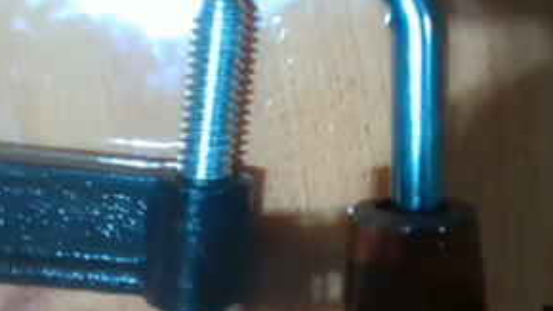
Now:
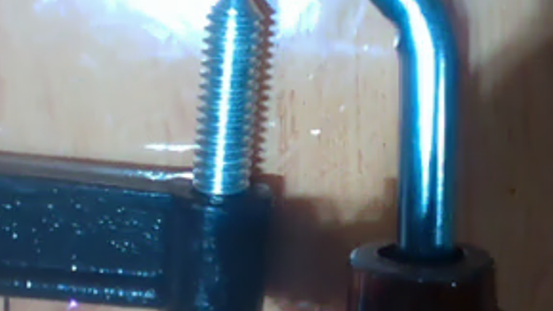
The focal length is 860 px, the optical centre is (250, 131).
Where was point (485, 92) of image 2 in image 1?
hidden
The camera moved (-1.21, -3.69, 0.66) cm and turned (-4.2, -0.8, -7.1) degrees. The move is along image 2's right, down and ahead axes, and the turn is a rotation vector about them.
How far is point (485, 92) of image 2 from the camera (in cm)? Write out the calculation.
Same point in image 1: hidden, so can't triangulate
Estimated depth ~ 23.3 cm
